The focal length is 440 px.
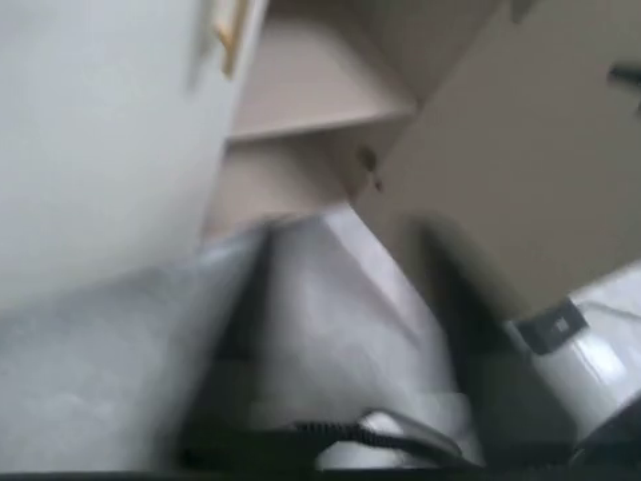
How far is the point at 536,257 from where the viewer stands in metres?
0.730

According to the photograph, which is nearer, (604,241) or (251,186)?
(604,241)

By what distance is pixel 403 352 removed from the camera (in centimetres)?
103.9

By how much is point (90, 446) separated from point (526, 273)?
31.04 inches

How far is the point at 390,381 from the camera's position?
0.986 meters

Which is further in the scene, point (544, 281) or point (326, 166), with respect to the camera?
point (326, 166)

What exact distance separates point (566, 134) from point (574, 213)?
0.119 meters

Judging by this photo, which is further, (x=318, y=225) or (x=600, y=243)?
(x=318, y=225)

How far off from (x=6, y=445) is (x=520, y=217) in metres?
0.889

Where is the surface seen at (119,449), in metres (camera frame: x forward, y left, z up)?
(0.719, 0.337, -0.350)

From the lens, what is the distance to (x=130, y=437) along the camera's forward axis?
2.404 ft

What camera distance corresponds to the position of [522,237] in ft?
2.410

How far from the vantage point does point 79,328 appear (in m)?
0.764

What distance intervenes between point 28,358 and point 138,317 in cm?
18.2

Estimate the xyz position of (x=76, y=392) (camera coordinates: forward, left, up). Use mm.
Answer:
(725, 411, -256)

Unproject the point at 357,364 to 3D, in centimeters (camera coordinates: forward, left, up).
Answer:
(97.1, -8.2, -27.6)

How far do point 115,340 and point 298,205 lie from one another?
1.473 feet

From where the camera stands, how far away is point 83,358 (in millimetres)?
749

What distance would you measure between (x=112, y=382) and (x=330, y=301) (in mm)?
475

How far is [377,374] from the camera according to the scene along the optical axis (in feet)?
3.220

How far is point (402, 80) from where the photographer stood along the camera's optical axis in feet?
2.640
